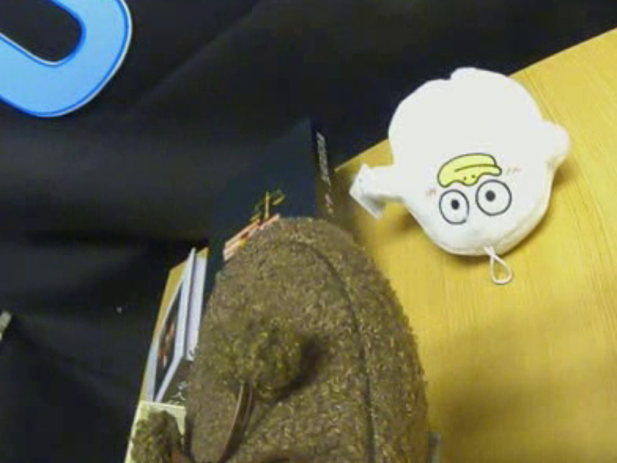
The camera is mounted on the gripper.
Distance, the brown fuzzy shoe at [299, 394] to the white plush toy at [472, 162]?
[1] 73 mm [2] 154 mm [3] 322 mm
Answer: 3
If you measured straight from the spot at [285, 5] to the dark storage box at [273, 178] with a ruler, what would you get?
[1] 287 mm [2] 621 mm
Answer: 1
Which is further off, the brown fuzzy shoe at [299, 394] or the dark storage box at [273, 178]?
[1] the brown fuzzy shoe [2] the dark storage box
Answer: 2
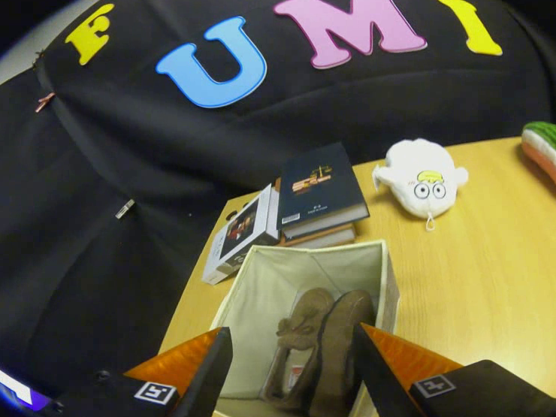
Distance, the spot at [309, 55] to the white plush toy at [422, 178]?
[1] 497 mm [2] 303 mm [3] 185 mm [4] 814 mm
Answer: 1
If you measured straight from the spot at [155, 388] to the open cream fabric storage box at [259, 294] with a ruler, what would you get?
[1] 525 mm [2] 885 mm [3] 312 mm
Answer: 3
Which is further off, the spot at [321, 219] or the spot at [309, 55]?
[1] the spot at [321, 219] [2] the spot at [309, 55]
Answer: 2
